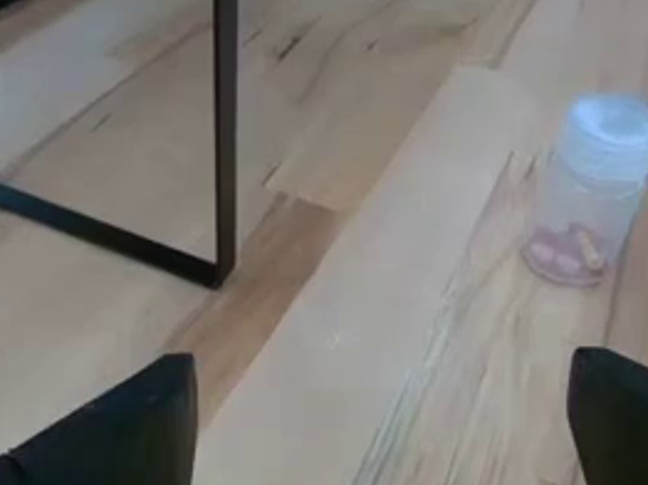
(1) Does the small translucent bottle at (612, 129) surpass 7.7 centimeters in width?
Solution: no
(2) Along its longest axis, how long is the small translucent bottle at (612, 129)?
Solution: It's 2.7 inches long.
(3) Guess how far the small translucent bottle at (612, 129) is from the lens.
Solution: Roughly 10.1 inches.
